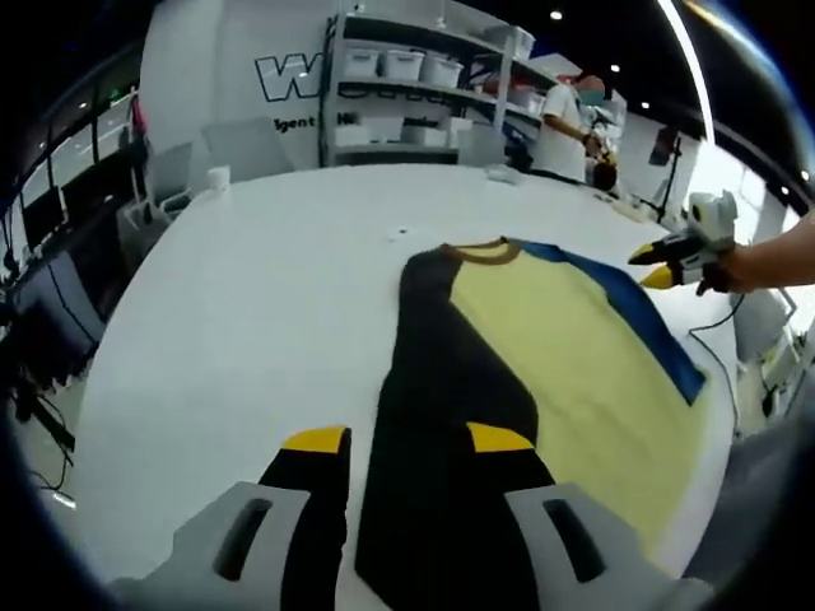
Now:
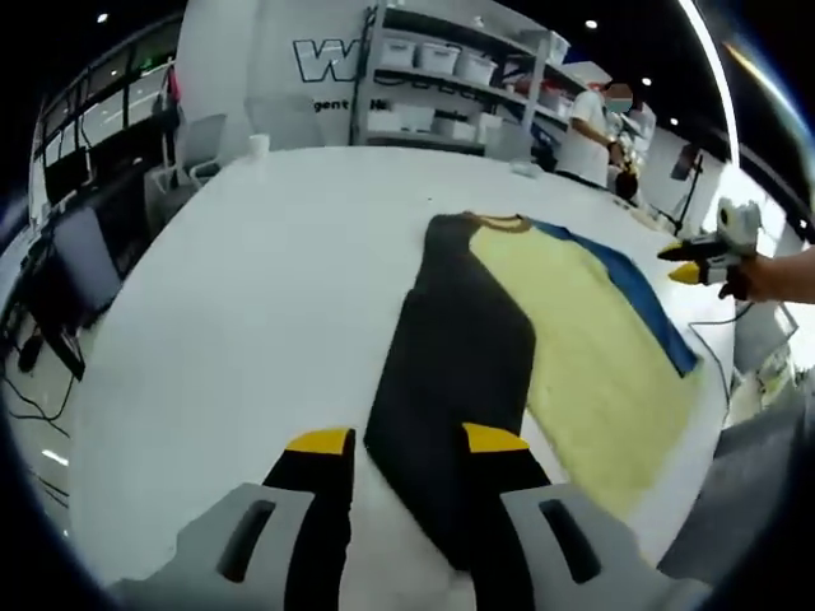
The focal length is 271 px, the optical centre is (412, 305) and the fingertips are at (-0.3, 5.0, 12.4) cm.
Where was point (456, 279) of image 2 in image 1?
[439, 348]
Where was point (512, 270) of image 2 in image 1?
[503, 316]
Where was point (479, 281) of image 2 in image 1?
[466, 343]
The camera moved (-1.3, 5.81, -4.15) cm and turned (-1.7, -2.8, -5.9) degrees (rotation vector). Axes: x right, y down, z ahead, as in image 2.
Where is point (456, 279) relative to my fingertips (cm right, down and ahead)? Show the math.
Match in image 1: (439, 348)
Lens distortion: small
With the camera's turn undone = (439, 348) rotated by (1.7, 2.8, 5.9) degrees = (448, 343)
Disparity in y = 343 − 279 = 64 px
Pixels from centre = 343 − 305 = 38 px
Depth = (focal length × move down − pixels from centre × move ahead) / disparity = (271 × 5.81 − 38 × (-4.15)) / 64 = (1574.51 − (-157.7)) / 64 = 1732.21 / 64 = 27.1 cm
Right of the camera = (x − centre x) × depth / focal length = (456 − 412) × 27.1 / 271 = 4.4 cm
Down from the camera = (y − centre y) × depth / focal length = (279 − 305) × 27.1 / 271 = -2.6 cm
From the fingertips = (right, down, depth) − fingertips = (4.4, -2.6, 27.1) − (-0.3, 5.0, 12.4) = (4.7, -7.6, 14.7) cm
Between the fingers? no
